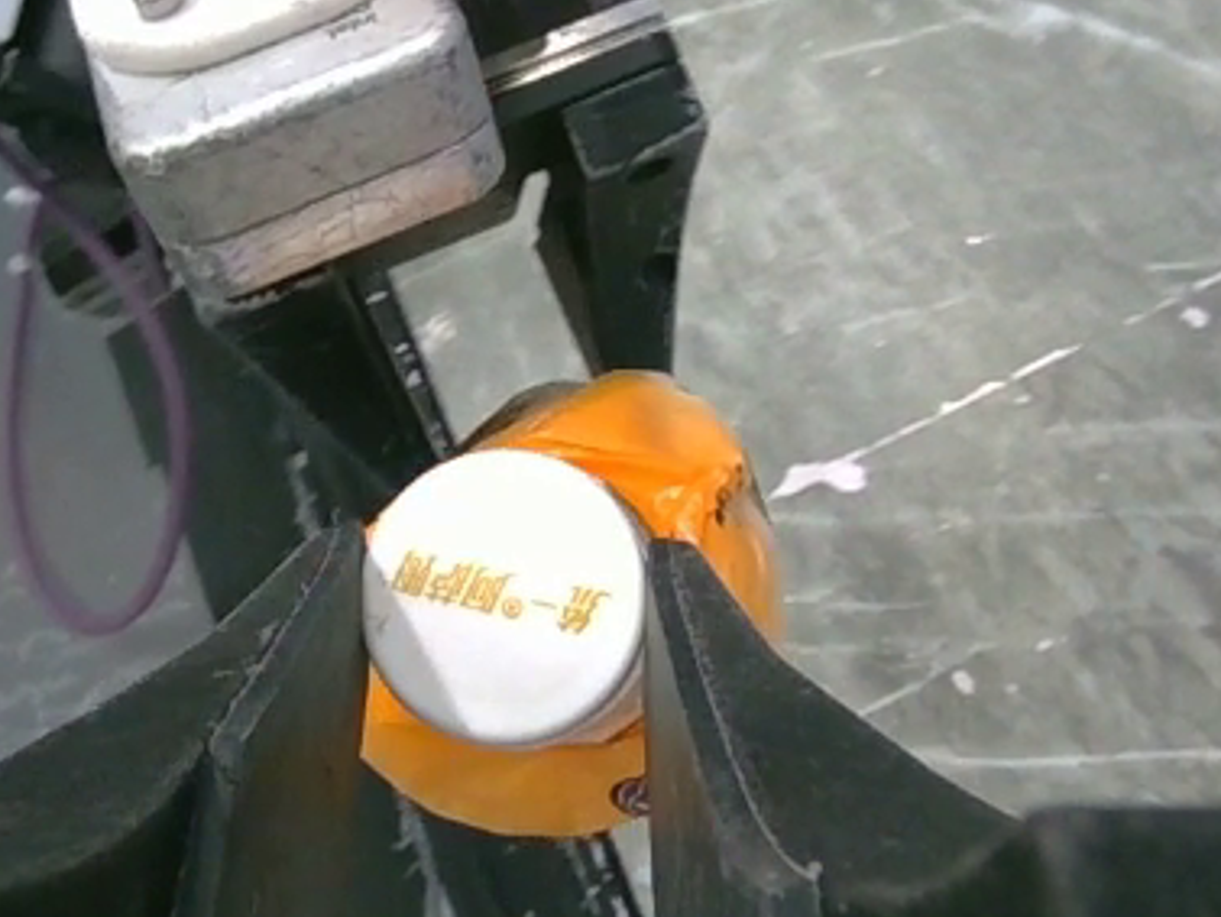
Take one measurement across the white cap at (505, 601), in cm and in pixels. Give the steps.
True span ~ 3.0 cm
Edges: (505, 452), (505, 746)
Apparent span = 746 - 452 = 294 px
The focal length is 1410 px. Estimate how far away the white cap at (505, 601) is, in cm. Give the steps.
Distance = focal length * true span / apparent span = 1410 * 3.0 / 294 = 14.4 cm
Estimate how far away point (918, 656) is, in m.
0.472
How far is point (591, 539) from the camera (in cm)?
14.7
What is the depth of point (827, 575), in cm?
48.8
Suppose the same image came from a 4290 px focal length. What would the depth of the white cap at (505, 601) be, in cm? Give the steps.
Distance = focal length * true span / apparent span = 4290 * 3.0 / 294 = 43.8 cm
